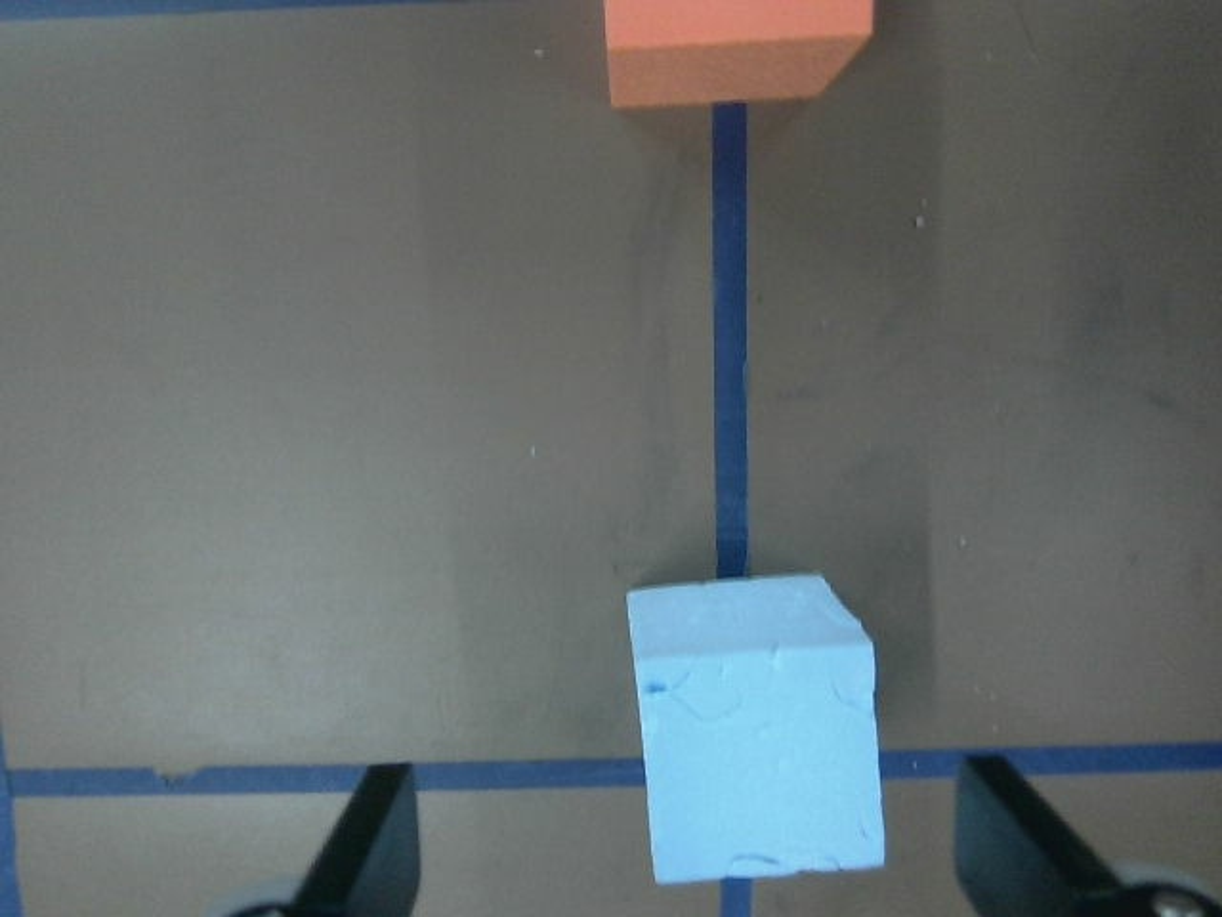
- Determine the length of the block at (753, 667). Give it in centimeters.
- approx. 8.1 cm
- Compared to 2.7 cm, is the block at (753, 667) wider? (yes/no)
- yes
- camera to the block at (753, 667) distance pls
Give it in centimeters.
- approx. 21.9 cm
